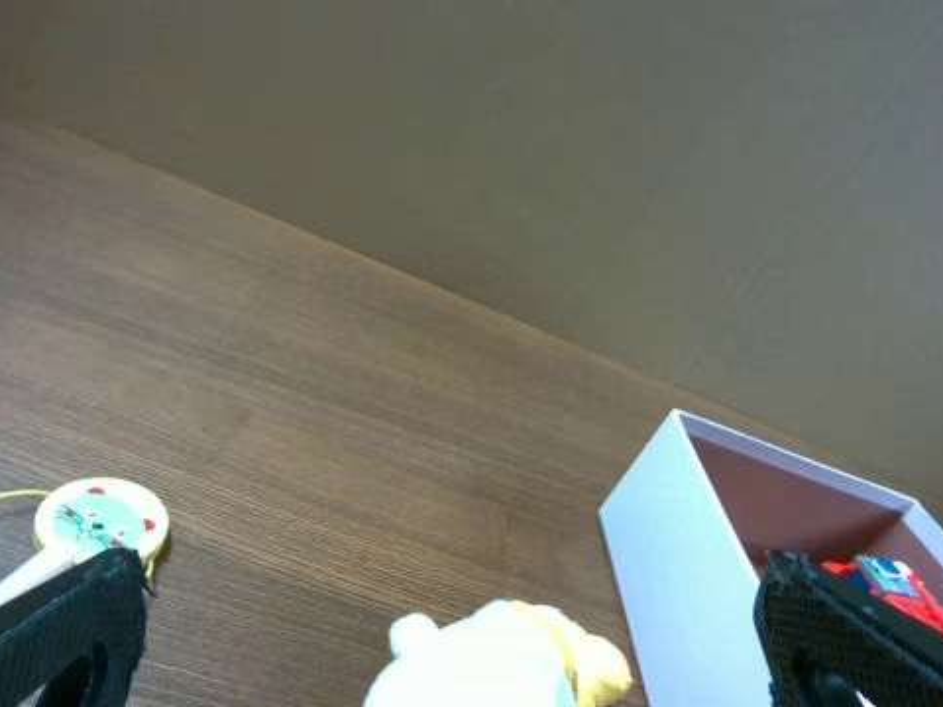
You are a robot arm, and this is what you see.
[request] By how much should the gripper move forward to bring its tips level with the yellow disc? No need to be exact. Use a full sentence.
[reply] Counting only the direction the gripper points, the yellow disc is ahead of the jaw tips by 14 centimetres.
[request] Sideways adjustment for the yellow disc? No need to be exact. Use a full sentence.
[reply] The off-center distance of the yellow disc from the gripper centerline is 15 centimetres to the left.
